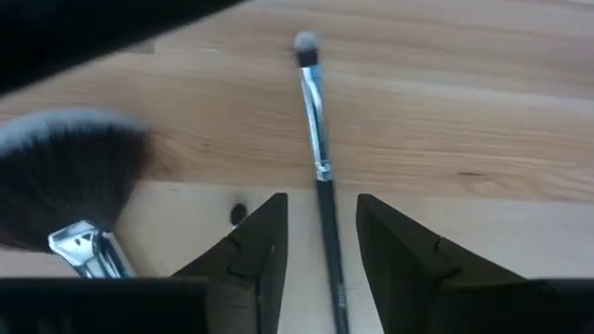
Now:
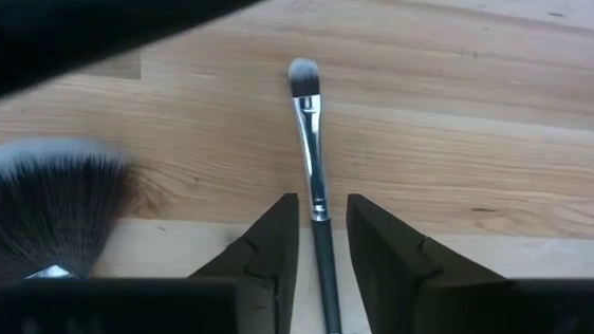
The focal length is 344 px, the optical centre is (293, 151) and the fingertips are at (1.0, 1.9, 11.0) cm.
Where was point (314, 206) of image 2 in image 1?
[318, 167]
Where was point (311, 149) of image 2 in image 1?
[314, 118]
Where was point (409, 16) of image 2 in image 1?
out of view
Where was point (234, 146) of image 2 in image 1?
[242, 114]
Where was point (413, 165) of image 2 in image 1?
[408, 132]
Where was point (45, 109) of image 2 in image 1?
[71, 82]
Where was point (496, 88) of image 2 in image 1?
[483, 59]
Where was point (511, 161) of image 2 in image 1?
[498, 128]
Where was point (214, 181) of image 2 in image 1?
[222, 147]
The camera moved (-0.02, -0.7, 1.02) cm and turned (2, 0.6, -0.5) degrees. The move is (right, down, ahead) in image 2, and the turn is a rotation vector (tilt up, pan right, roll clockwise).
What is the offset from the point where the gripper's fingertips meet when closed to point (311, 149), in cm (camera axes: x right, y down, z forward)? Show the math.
Same point in image 1: (314, 118)
Lens distortion: small
Corrected for the turn = (314, 118) rotated by (-2, -0.6, 0.5) degrees = (311, 130)
Shift in y = 130 − 149 = -19 px
Pixels from centre = 130 − 151 = -21 px
Depth = (focal length × move down − pixels from centre × move ahead) / shift = (344 × (-0.7) − (-21) × 1.02) / (-19) = (-240.8 − (-21.42)) / (-19) = -219.38 / (-19) = 11.5 cm
Right of the camera = (x − centre x) × depth / focal length = (311 − 293) × 11.5 / 344 = 0.6 cm
Down from the camera = (y − centre y) × depth / focal length = (149 − 151) × 11.5 / 344 = -0.1 cm
From the fingertips = (right, down, depth) − fingertips = (0.6, -0.1, 11.5) − (1.0, 1.9, 11.0) = (-0.4, -2.0, 0.5) cm
Between the fingers? maybe
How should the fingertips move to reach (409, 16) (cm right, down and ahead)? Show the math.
Same point in image 1: out of view, so can't triangulate
Depth ≈ 10.6 cm
Right of the camera = (x − centre x) × depth / focal length = (409 − 293) × 10.6 / 344 = 3.6 cm
Down from the camera = (y − centre y) × depth / focal length = (16 − 151) × 10.6 / 344 = -4.2 cm
From the fingertips = (right, down, depth) − fingertips = (3.6, -4.2, 10.6) − (1.0, 1.9, 11.0) = (2.6, -6.1, -0.4) cm
Between the fingers? no
